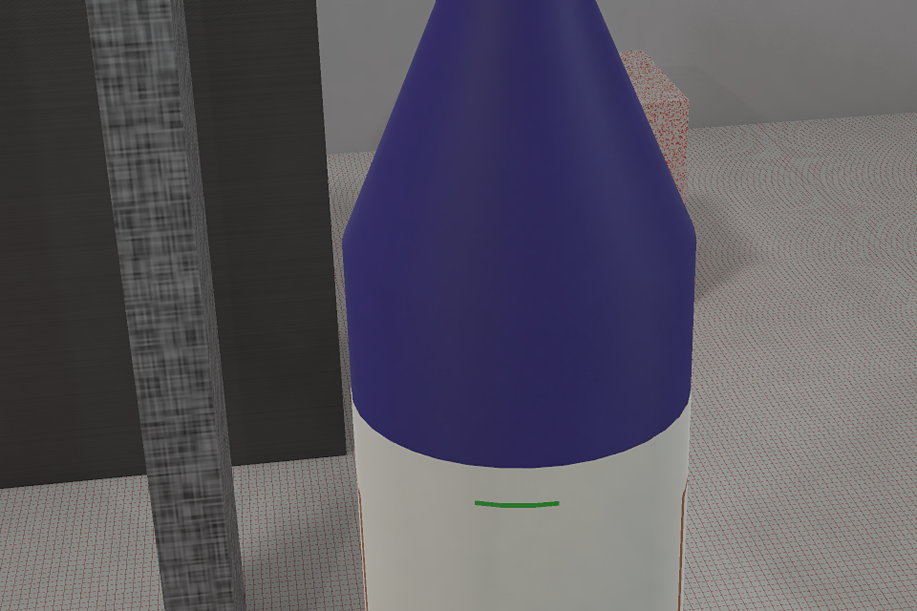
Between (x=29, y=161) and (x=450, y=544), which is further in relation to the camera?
(x=29, y=161)

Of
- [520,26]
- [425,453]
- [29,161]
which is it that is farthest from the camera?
[29,161]

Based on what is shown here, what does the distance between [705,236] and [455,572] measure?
2.632 meters

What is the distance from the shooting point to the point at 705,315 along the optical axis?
261.1 centimetres

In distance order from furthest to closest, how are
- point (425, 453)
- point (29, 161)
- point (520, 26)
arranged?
point (29, 161)
point (425, 453)
point (520, 26)

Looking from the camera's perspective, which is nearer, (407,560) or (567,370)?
(567,370)

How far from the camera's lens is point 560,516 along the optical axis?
0.325m

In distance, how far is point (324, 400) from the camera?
2183 mm

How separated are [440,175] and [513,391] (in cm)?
4.5

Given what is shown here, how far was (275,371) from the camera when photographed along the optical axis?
2154mm

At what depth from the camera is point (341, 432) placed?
2208mm

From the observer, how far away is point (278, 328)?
212.8 cm

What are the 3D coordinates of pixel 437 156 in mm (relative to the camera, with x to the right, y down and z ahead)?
(-4, -29, 309)

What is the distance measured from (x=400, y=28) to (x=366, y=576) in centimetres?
300.7

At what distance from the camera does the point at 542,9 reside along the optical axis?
0.303 meters

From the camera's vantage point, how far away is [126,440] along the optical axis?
2.165 m

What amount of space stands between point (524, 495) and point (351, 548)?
1720mm

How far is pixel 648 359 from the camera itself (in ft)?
1.050

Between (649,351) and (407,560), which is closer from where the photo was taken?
(649,351)

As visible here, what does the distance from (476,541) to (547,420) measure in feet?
0.108

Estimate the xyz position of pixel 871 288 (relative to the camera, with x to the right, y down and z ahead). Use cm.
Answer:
(70.5, -2.9, 268.8)

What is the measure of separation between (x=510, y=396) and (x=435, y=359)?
17mm

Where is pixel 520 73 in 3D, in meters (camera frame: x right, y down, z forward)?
(0.012, -0.045, 0.303)
